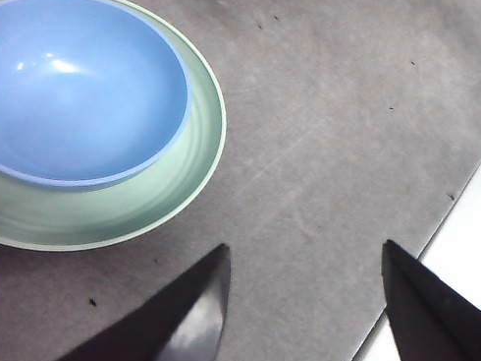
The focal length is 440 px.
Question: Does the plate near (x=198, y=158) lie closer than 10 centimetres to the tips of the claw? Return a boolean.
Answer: false

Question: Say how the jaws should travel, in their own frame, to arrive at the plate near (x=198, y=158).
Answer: left: 7.8 centimetres, down: 4.6 centimetres, forward: 18.6 centimetres

